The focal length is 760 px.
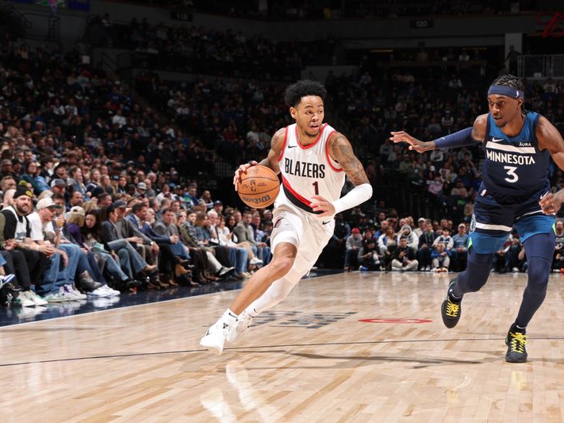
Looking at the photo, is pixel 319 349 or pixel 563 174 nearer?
pixel 319 349

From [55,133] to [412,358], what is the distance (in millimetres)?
14590

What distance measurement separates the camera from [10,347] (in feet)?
19.0

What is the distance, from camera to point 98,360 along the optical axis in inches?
201

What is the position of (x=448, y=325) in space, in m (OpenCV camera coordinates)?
(1.33, 0.91, 6.04)

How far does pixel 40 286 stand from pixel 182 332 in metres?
3.61

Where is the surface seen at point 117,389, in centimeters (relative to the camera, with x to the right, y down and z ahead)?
(-90, 97, 415)

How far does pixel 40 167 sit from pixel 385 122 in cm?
1572

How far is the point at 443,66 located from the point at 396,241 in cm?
1387

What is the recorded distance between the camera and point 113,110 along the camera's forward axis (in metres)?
22.1

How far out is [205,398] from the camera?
3.90 metres

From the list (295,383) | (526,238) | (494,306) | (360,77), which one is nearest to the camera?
(295,383)

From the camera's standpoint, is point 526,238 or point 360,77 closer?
point 526,238

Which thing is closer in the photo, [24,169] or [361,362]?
[361,362]

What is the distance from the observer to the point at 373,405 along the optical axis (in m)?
3.74

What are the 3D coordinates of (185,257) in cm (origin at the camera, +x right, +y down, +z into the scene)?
(-164, 78, 1290)

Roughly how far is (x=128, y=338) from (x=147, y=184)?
9312 millimetres

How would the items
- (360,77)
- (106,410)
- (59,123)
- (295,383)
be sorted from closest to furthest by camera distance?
1. (106,410)
2. (295,383)
3. (59,123)
4. (360,77)

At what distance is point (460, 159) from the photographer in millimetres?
23346

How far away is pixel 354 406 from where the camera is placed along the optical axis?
3.73m

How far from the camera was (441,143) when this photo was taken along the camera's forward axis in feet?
19.1

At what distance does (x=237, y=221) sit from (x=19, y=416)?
1217 centimetres

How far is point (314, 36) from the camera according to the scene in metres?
31.2
